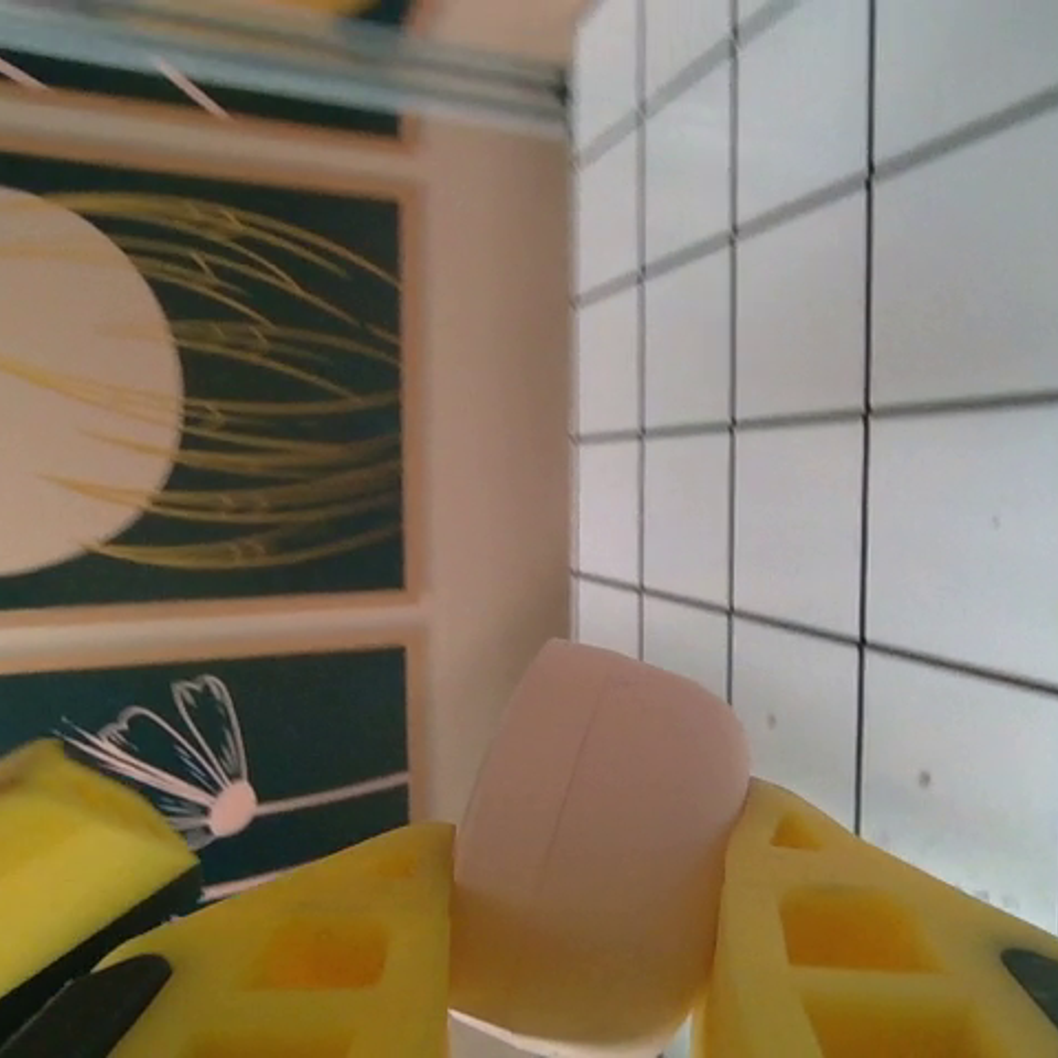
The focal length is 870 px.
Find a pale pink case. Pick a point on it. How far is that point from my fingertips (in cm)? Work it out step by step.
Where the fingertips would meet: pixel (576, 859), depth ≈ 9.3 cm
Pale pink case: pixel (591, 838), depth ≈ 7.6 cm
Ahead = object depth - fingertip depth = 7.6 - 9.3 = -1.7 cm
Right of the fingertips ≈ 0.1 cm
Down from the fingertips ≈ -0.8 cm
Distance = sqrt(ahead^2 + right^2 + down^2) = sqrt((-1.7)^2 + 0.1^2 + (-0.8)^2) = 1.9 cm
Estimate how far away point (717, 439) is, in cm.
48.1
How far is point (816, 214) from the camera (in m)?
0.400
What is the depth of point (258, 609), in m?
0.654
